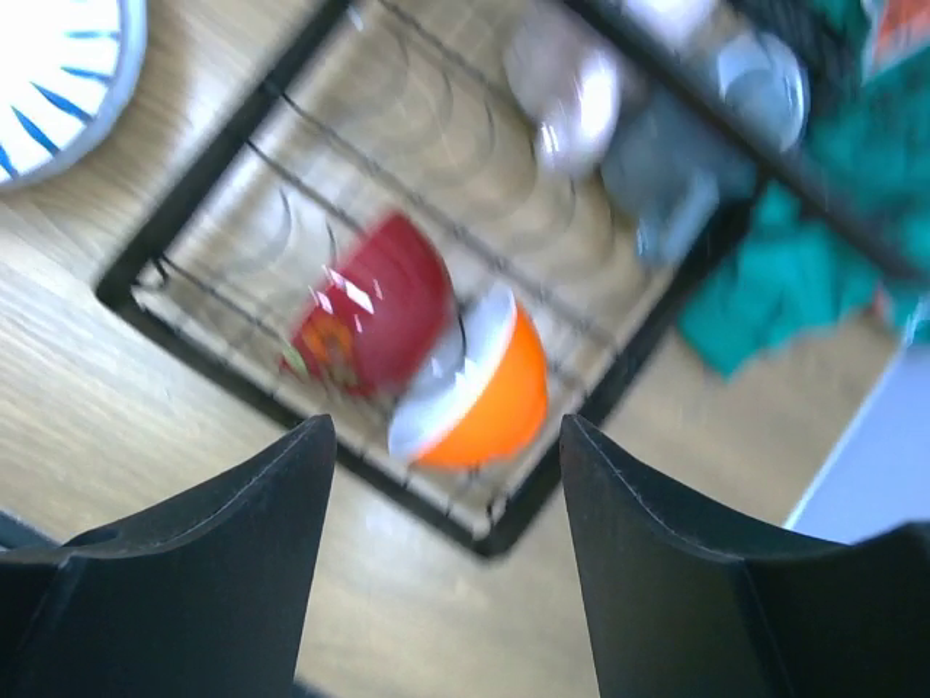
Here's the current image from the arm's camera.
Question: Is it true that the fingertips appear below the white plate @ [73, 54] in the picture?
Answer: yes

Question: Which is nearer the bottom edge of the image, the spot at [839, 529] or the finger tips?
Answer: the spot at [839, 529]

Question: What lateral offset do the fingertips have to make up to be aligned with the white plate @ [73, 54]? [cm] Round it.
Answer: left: 22

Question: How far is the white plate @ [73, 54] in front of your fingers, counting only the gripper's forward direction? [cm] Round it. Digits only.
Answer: 26

